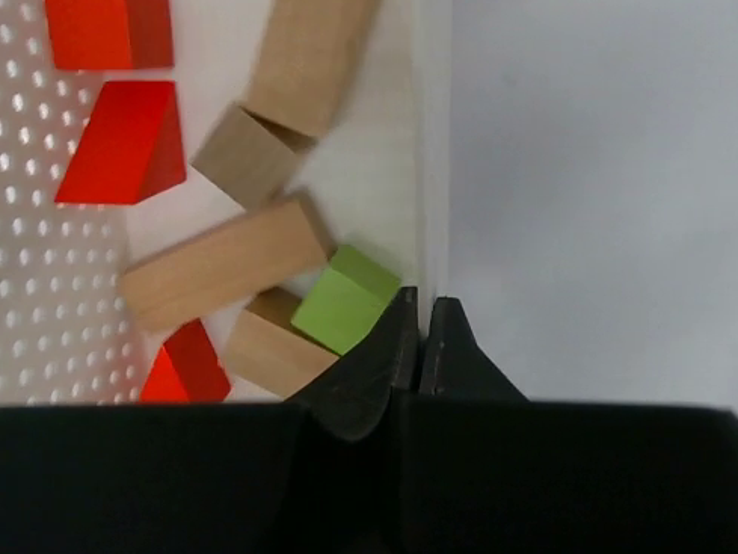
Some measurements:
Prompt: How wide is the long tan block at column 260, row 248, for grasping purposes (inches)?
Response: I'd put it at 1.0 inches.

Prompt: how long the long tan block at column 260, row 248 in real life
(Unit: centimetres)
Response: Around 7.4 centimetres long.

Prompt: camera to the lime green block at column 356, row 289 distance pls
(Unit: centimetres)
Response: It's 20.0 centimetres away.

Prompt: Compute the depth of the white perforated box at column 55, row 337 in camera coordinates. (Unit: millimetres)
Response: Roughly 193 millimetres.

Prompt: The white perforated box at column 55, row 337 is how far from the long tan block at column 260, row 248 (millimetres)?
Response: roughly 72 millimetres

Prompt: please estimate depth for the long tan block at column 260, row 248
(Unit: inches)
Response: About 7.9 inches.

